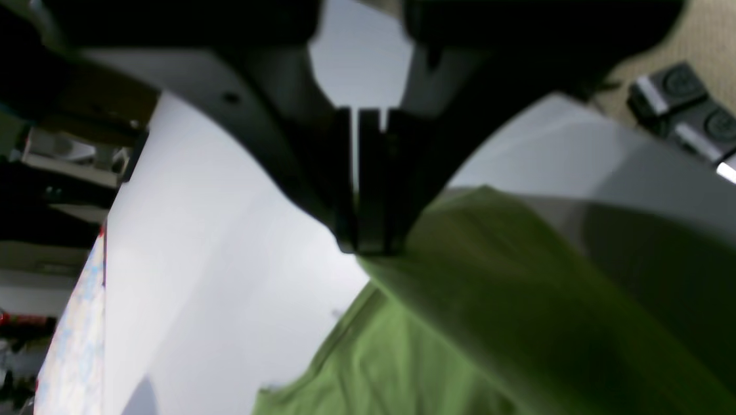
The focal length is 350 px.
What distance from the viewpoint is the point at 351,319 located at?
26.2 centimetres

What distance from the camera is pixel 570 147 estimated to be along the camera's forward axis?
0.616 ft

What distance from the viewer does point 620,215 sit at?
166 mm

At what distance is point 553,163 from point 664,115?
733 mm

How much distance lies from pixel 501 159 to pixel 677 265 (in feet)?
0.31

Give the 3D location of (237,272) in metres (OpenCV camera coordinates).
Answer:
(-0.152, 0.075, 0.406)

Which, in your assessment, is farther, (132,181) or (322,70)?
(132,181)

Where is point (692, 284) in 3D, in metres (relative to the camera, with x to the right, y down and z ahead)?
(0.130, 0.031, 0.145)

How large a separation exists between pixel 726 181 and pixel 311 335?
10.72 inches

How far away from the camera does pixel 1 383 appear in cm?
146.4

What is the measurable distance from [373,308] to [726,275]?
181mm

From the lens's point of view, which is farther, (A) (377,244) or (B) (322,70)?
(B) (322,70)

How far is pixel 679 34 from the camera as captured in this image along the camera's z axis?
0.78 m

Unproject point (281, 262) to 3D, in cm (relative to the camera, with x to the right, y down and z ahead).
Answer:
(-8.6, 5.5, 34.9)

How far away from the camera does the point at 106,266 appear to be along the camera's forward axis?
33.03 inches

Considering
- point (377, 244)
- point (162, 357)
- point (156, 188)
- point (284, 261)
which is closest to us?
point (377, 244)

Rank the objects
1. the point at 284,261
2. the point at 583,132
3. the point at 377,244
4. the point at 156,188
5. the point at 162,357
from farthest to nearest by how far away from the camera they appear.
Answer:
the point at 156,188
the point at 162,357
the point at 284,261
the point at 583,132
the point at 377,244

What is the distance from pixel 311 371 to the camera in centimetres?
28.1

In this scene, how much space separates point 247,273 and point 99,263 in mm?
746

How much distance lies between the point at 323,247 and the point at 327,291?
0.04m

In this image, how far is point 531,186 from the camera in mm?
197

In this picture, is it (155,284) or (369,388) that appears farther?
(155,284)

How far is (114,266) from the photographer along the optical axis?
790 mm
